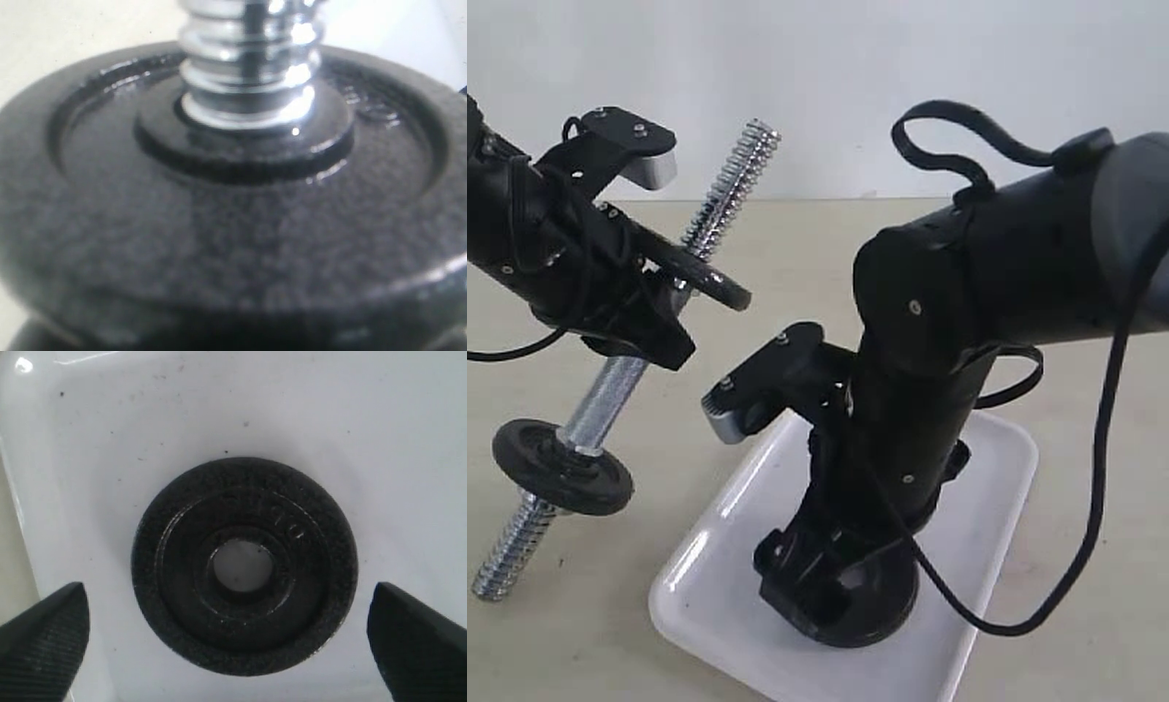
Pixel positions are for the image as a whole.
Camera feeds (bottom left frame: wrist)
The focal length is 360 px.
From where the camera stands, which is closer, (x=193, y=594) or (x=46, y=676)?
(x=46, y=676)

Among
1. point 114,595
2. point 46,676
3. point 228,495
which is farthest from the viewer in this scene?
point 114,595

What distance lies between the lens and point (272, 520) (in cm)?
13.8

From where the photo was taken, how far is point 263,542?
0.14 metres

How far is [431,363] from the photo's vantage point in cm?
13.9

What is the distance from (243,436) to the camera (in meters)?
0.15

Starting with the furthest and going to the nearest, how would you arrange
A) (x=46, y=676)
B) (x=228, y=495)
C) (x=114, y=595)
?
(x=114, y=595) > (x=228, y=495) > (x=46, y=676)

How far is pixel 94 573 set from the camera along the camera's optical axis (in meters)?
0.16

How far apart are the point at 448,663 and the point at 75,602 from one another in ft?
0.30

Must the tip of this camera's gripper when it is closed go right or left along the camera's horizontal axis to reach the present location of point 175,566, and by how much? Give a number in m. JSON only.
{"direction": "left", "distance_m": 0.022}

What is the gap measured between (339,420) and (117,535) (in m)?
0.10

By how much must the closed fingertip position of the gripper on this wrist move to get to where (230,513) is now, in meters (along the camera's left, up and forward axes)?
(0.000, 0.031, 0.018)

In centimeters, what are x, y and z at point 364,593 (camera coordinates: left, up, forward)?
(-4.0, -2.5, 11.1)

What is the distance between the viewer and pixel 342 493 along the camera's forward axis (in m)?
0.15

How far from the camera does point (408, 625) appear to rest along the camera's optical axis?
0.09 metres

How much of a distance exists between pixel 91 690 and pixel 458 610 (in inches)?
6.59

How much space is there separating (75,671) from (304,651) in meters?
0.09

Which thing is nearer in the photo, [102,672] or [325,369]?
[325,369]

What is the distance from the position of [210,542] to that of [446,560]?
0.324 feet

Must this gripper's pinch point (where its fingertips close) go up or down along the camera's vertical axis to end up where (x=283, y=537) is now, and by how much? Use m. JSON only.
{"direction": "up", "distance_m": 0.022}

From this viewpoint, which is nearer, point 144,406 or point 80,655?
point 80,655

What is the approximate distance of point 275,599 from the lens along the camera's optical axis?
14.5 centimetres

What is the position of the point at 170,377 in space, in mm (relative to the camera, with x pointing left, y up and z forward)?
(25, 53, 143)

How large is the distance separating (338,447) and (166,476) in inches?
2.80

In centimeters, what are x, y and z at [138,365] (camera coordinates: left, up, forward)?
(3.7, 5.7, 14.2)

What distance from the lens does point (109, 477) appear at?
151 millimetres

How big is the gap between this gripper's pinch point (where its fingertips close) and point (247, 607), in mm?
27
